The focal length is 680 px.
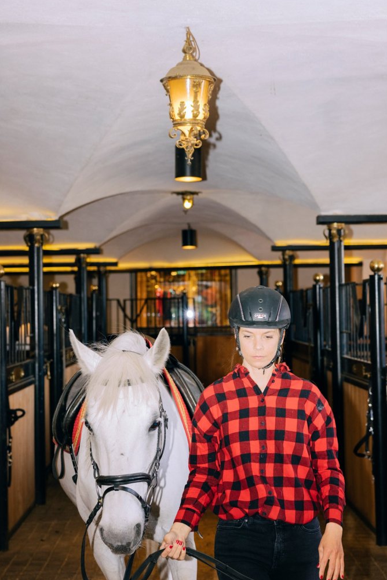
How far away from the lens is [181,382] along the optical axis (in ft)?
10.6

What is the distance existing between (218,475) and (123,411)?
14.2 inches

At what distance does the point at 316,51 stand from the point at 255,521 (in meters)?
2.90

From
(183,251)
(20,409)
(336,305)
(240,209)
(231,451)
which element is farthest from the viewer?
(183,251)

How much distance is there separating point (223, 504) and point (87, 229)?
26.6ft

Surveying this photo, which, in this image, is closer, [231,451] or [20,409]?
[231,451]

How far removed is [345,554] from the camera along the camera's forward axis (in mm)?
4309

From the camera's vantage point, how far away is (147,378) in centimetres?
227

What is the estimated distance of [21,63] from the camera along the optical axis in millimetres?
3964

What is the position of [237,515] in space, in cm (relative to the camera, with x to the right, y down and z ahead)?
(12, 64, 194)

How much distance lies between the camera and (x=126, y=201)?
8.97 metres

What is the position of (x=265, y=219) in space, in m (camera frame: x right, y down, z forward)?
(1.03, -1.02, 9.85)

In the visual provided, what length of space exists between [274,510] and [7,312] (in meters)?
3.54

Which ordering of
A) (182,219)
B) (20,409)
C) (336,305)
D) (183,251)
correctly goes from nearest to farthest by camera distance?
1. (20,409)
2. (336,305)
3. (182,219)
4. (183,251)

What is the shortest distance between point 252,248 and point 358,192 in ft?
24.6

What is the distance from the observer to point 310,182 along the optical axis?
5.98 meters

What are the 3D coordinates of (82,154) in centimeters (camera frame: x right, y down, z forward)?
(-87, -107, 537)

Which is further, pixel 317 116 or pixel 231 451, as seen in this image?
pixel 317 116

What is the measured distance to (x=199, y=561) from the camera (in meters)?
4.08

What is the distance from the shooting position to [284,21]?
359 centimetres

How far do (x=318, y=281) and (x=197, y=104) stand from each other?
11.7 feet

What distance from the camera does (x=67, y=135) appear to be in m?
5.08

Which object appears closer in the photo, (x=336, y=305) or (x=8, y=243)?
(x=336, y=305)
